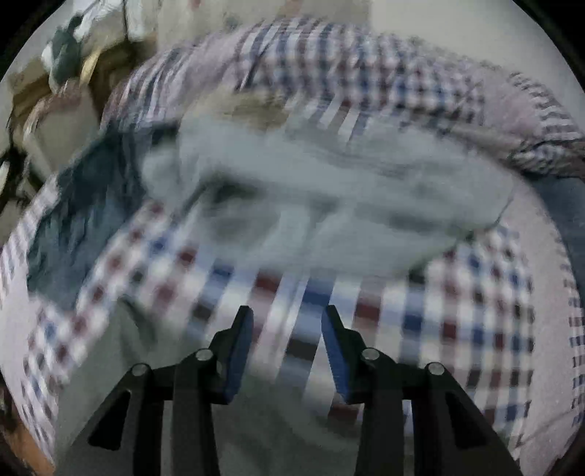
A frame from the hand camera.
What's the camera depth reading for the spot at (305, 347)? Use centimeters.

17.7 centimetres.

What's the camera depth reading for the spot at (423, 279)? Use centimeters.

20.9 centimetres.

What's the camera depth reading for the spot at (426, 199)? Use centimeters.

21.6 centimetres.

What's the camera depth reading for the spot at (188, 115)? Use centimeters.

33.2 centimetres.

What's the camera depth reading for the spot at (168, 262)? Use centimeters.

23.1 centimetres.

